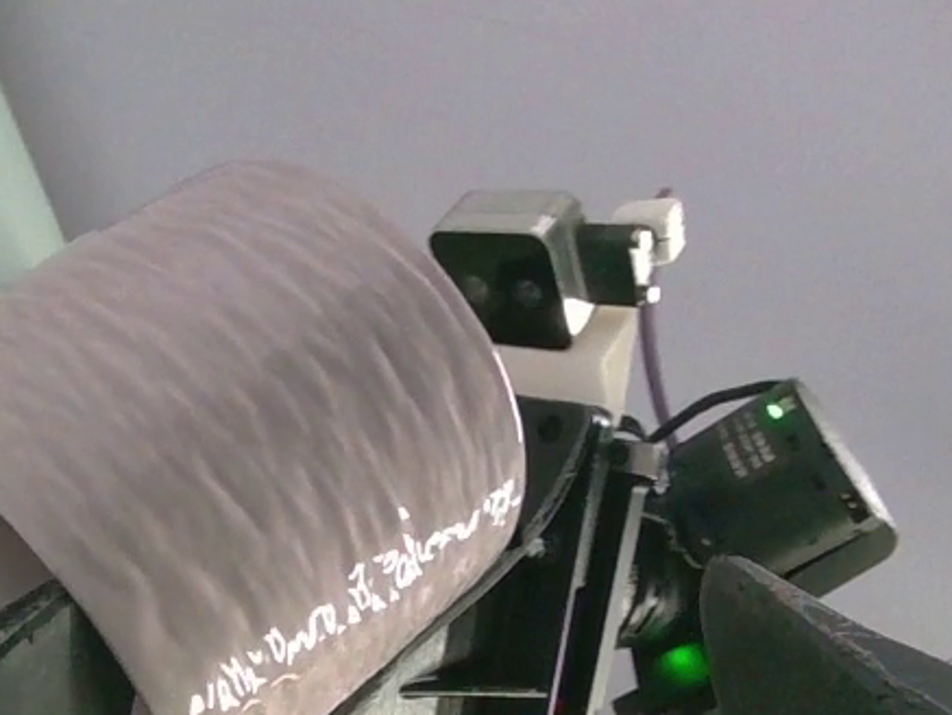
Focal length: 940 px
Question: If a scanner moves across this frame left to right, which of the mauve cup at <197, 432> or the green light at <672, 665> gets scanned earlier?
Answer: the mauve cup

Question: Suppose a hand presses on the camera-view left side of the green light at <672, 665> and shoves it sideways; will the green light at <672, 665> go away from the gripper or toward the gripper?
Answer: away from the gripper

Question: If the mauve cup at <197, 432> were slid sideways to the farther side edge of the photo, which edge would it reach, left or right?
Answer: right

